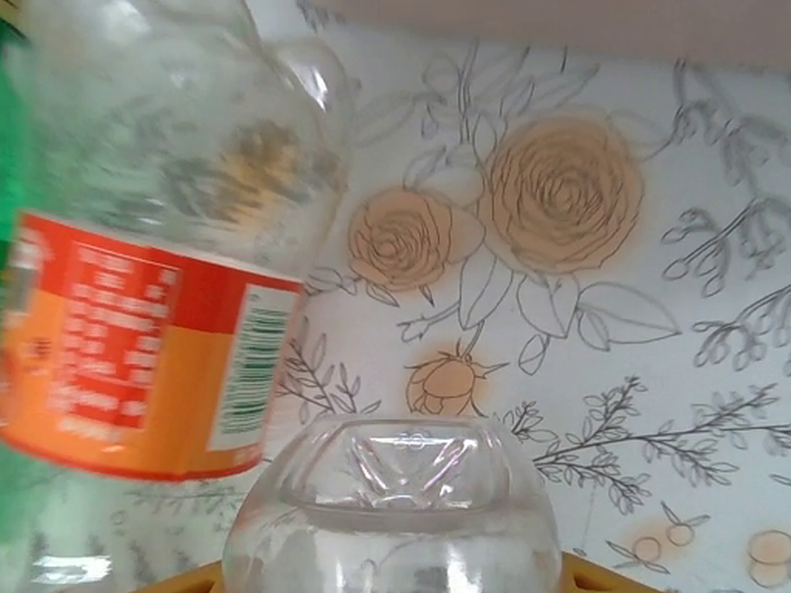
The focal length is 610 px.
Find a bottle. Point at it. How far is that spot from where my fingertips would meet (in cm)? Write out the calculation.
Where the fingertips would meet: at (390, 589), depth ≈ 9.4 cm
Bottle: at (132, 403), depth ≈ 10.7 cm
Ahead = object depth - fingertip depth = 10.7 - 9.4 = 1.3 cm
Right of the fingertips ≈ -4.6 cm
Down from the fingertips ≈ -2.8 cm
Distance = √(ahead² + right² + down²) = √(1.3² + (-4.6)² + (-2.8)²) = 5.5 cm
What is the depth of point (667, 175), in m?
0.148
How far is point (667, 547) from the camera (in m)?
0.156
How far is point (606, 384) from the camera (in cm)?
15.4
